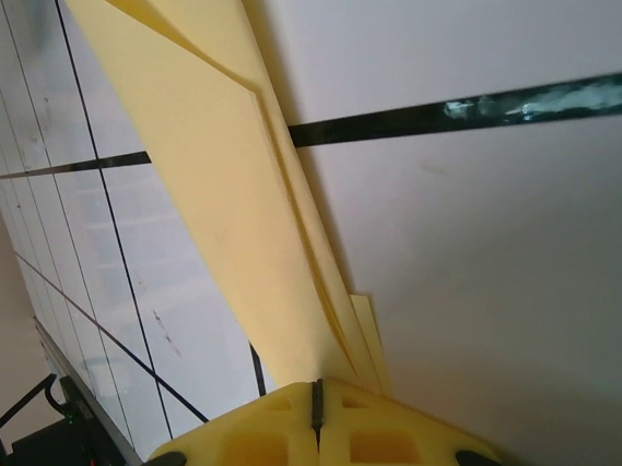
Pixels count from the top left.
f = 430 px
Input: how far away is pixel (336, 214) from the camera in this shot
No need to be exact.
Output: 8 cm
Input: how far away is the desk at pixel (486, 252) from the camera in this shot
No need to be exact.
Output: 6 cm
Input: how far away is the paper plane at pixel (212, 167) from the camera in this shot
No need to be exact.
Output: 10 cm
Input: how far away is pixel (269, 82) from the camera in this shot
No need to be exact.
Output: 8 cm
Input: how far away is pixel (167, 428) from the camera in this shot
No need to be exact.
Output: 21 cm
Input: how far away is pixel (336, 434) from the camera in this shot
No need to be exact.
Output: 7 cm
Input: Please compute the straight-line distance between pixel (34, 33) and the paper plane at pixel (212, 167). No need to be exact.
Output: 17 cm
